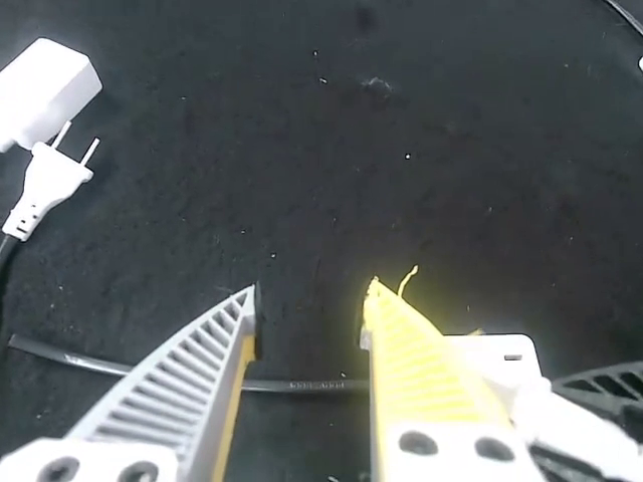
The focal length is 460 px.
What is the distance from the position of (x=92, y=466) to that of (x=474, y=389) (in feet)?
0.22

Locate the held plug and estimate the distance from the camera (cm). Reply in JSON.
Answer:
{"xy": [492, 353], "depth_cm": 15.7}

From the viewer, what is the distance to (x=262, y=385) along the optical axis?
16.3 cm

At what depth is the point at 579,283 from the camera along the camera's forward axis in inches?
7.44

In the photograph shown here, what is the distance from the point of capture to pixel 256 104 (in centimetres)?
23.6

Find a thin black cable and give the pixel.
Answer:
(302, 384)

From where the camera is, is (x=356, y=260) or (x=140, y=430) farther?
(x=356, y=260)

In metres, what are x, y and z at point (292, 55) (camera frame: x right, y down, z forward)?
(-0.010, -0.101, 0.257)

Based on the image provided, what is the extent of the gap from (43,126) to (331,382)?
0.542 ft

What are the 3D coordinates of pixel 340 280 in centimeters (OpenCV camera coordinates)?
(1.2, 1.8, 18.5)

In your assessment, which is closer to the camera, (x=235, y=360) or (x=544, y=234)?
(x=235, y=360)

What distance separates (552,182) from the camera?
0.22 m

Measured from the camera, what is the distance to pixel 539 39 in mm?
273

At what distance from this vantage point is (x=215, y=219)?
19.8cm

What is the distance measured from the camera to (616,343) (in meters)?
0.18

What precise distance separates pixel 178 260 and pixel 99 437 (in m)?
0.11

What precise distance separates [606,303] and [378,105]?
13.8 centimetres

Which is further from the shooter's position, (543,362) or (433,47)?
(433,47)

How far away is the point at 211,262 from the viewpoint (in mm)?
188
